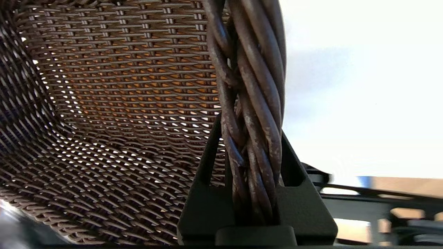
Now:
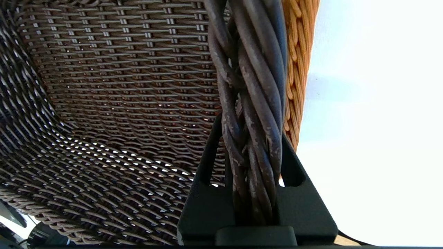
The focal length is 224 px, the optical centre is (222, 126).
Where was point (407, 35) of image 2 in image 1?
out of view
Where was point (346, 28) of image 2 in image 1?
out of view
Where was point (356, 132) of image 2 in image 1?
[306, 74]
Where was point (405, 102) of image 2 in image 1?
[331, 38]
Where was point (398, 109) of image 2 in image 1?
[329, 44]
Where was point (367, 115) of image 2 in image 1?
[309, 57]
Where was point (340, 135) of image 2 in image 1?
[295, 80]
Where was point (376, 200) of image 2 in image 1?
[344, 134]
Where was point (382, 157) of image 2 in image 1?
[333, 90]
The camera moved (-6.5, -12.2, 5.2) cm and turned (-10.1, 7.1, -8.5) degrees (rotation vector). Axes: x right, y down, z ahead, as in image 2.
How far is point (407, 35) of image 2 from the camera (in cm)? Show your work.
Match in image 1: out of view, so can't triangulate
Estimated depth ≈ 20.9 cm
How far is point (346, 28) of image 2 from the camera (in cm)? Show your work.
Match in image 1: out of view, so can't triangulate
Estimated depth ≈ 22.5 cm
